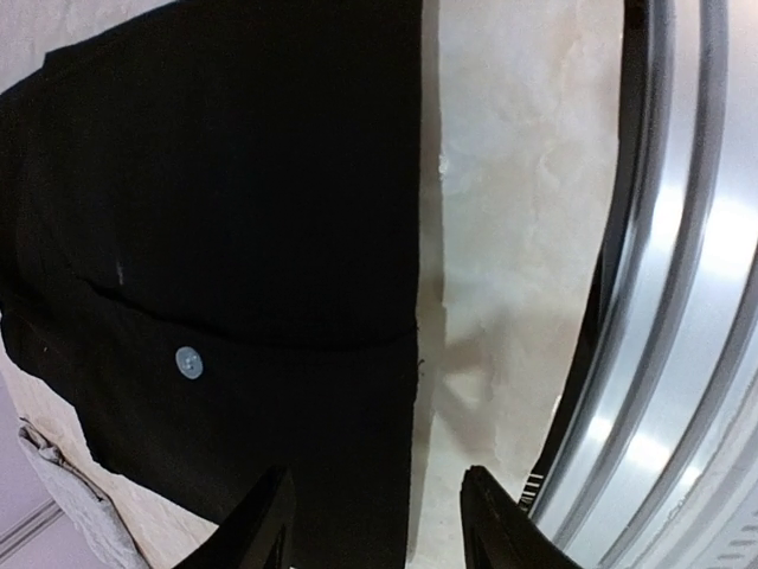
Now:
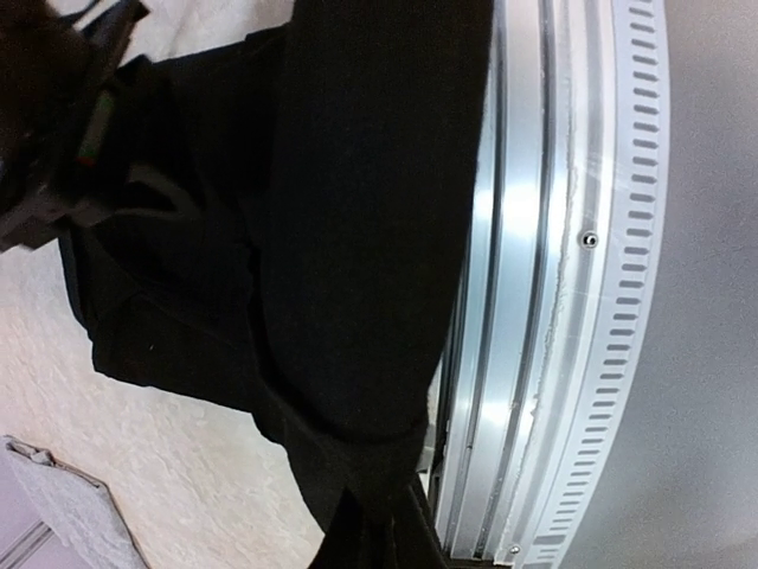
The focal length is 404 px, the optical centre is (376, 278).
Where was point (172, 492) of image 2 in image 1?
[171, 531]
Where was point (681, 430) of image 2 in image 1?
out of view
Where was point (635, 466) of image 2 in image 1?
out of view
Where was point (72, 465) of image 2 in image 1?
[79, 468]
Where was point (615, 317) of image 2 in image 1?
out of view
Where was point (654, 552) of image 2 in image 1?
out of view
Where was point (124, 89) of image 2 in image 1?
moved
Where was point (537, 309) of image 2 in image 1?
[667, 484]
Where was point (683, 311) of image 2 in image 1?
out of view
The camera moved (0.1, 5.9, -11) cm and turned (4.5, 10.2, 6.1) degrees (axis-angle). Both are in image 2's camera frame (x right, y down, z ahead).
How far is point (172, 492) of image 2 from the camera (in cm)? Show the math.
Match in image 1: (171, 531)
Lens distortion: too large to triangulate
Estimated depth ≈ 35.8 cm
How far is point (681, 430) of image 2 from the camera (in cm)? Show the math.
Match in image 1: out of view, so can't triangulate
Estimated depth ≈ 23.9 cm
